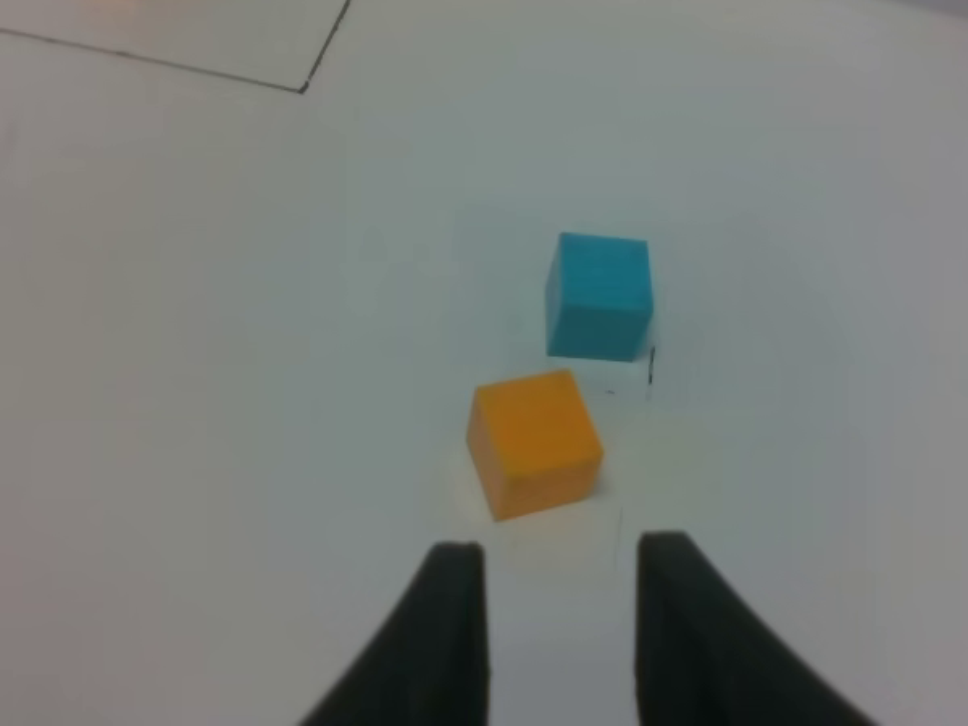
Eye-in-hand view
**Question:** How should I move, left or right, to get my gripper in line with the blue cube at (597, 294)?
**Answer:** Right

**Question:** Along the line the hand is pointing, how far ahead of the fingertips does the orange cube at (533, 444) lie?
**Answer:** 0.226 metres

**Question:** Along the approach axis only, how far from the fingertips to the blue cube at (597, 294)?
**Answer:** 0.293 metres

